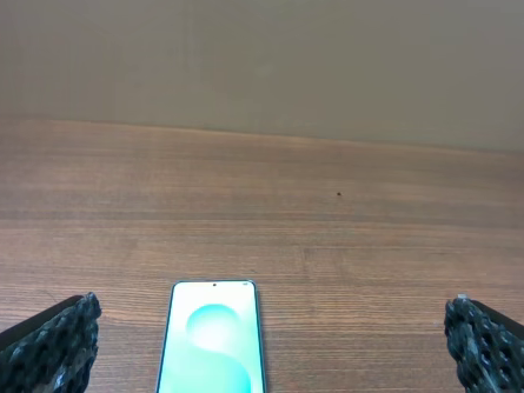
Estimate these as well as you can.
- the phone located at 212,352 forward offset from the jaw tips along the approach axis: 5 in
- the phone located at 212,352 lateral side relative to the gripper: Left
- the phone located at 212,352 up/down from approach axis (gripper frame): Down: 6 in
